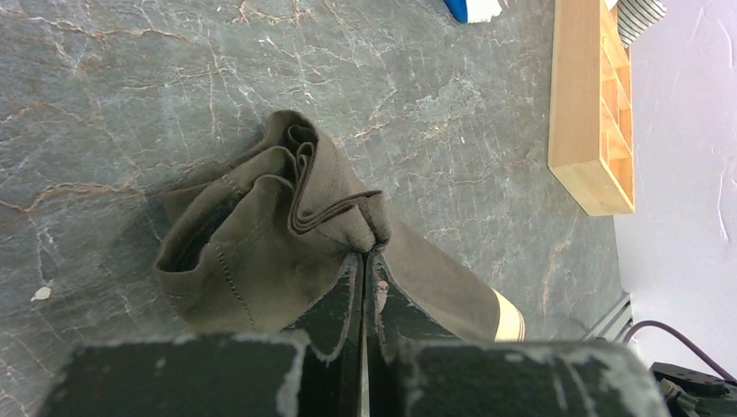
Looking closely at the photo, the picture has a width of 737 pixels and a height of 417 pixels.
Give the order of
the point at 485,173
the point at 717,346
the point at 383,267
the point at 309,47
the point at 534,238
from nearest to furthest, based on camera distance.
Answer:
the point at 383,267 < the point at 309,47 < the point at 485,173 < the point at 534,238 < the point at 717,346

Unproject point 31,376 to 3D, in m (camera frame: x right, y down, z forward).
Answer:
(-0.099, 0.050, 0.118)

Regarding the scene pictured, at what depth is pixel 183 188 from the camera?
155 millimetres

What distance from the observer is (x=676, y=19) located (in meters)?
0.600

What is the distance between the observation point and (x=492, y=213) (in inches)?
13.31

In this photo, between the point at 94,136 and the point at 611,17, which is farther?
the point at 611,17

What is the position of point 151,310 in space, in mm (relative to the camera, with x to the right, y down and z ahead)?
(-77, 37, 143)

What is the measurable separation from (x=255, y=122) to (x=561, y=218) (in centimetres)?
39.6

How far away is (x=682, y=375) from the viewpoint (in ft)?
1.247

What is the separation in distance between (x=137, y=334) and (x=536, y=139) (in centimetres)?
40.5

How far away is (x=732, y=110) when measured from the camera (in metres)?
0.564

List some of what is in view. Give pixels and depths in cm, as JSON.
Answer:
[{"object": "cloth", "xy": [277, 228], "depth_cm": 15.7}]

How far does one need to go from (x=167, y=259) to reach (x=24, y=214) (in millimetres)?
42

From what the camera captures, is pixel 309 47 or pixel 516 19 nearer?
pixel 309 47

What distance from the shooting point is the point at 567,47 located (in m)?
0.481

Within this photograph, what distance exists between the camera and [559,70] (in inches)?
18.77

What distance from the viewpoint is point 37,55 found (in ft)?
0.413

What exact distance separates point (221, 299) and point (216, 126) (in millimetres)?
70
